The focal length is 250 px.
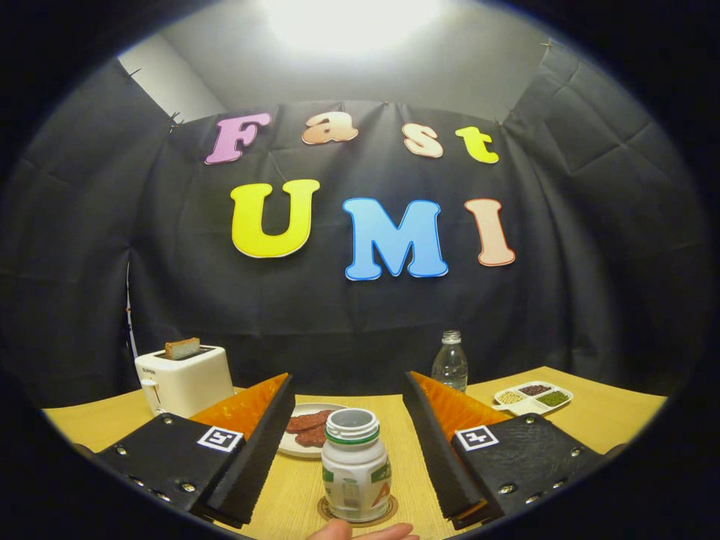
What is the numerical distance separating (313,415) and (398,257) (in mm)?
551

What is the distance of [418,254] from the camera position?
2.473 ft

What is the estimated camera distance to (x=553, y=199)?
29.40 inches

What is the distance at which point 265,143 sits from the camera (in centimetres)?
80.4

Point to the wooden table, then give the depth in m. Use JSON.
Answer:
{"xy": [391, 419], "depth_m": 0.401}

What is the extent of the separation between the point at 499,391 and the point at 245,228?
0.91m

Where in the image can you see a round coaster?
(326, 513)

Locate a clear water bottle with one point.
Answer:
(449,363)

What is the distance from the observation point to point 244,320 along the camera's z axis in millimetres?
671

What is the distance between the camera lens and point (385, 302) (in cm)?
72.0

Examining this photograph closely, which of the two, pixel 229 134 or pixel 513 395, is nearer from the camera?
pixel 513 395

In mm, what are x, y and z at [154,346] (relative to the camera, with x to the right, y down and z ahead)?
(-725, 302, 600)

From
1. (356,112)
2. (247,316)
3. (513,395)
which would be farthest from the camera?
(356,112)

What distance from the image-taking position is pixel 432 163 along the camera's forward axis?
32.77 inches

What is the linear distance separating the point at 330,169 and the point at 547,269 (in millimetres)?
893

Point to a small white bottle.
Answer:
(354, 469)

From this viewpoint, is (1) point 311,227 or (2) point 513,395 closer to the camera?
(2) point 513,395

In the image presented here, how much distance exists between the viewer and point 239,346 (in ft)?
2.15

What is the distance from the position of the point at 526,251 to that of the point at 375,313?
2.067ft

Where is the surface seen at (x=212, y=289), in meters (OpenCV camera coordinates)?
(-0.463, 0.067, 0.674)

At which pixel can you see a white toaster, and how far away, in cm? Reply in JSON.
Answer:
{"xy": [184, 379], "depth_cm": 27.9}

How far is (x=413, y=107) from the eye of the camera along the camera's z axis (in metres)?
0.90
